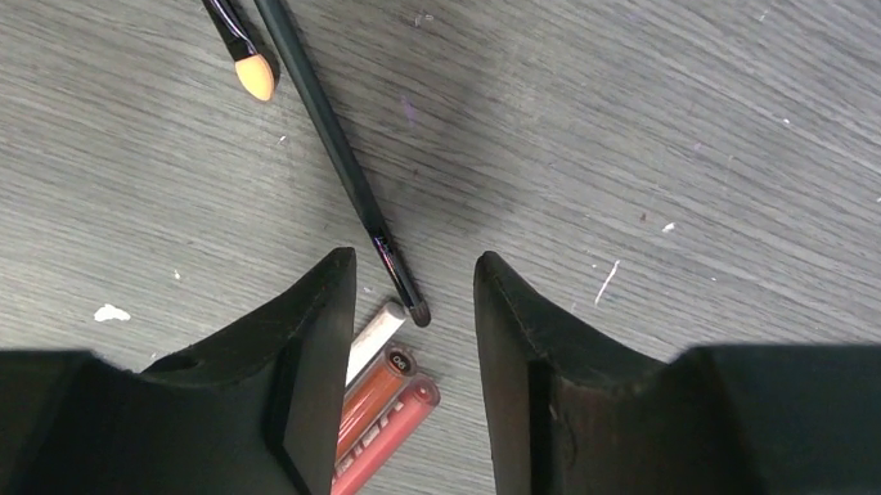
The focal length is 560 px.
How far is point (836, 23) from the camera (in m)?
0.14
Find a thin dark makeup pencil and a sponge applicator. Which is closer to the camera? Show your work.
Thin dark makeup pencil: at (378, 230), depth ≈ 15.8 cm
Sponge applicator: at (254, 70), depth ≈ 13.2 cm
Depths: 13.2 < 15.8
Answer: sponge applicator
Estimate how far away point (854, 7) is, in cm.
13.5
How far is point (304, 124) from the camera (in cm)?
14.4
